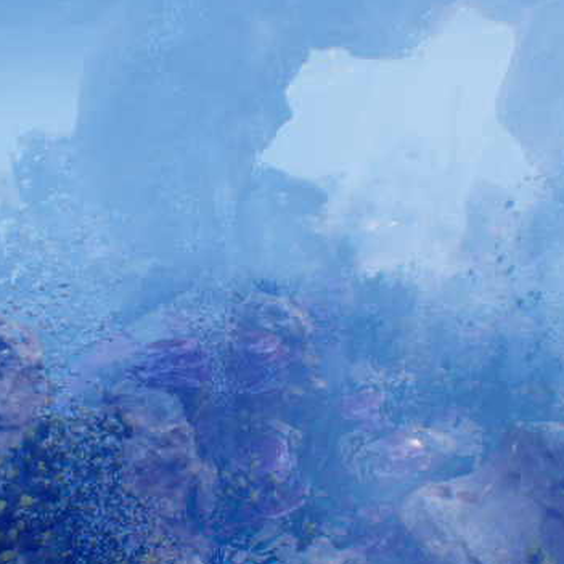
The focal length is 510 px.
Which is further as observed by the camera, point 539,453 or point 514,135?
point 514,135

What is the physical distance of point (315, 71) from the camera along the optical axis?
172ft

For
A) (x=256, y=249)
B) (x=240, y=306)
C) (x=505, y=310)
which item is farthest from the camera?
(x=256, y=249)

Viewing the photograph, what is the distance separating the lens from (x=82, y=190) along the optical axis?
23.6 metres

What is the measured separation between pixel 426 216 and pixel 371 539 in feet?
103

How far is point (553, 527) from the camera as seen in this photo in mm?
7100

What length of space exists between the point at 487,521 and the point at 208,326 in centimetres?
533

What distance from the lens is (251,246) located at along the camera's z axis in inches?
909

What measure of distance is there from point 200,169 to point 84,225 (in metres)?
6.02

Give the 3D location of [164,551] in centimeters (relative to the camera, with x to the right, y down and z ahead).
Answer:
(-171, 392, 695)

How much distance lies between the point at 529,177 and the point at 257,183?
37.3 metres

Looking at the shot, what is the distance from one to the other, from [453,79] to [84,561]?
295ft

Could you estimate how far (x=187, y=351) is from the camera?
8.35m

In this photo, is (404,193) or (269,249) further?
(404,193)

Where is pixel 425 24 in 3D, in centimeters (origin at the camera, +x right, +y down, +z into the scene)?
(576, -1055, 2343)

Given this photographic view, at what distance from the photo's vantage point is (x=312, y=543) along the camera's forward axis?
803 cm

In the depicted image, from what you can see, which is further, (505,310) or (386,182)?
(386,182)

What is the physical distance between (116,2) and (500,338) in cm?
1934

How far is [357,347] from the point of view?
1269 centimetres

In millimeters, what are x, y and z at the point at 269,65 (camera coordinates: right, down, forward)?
(-632, -8016, 20239)

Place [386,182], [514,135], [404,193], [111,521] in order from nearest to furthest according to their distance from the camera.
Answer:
[111,521]
[514,135]
[404,193]
[386,182]

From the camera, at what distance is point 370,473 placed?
9571mm

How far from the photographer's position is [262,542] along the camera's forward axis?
7442 mm
